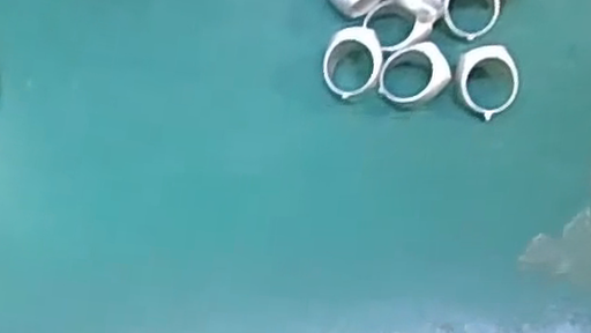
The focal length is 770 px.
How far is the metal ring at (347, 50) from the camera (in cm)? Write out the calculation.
Opposite edges: (351, 25), (351, 99)
Physical span ≈ 3.1 cm
Span in pixels = 99 − 25 = 74 px
Depth = focal length × physical span ÷ span in pixels = 770 × 3.1 ÷ 74 = 32.3 cm
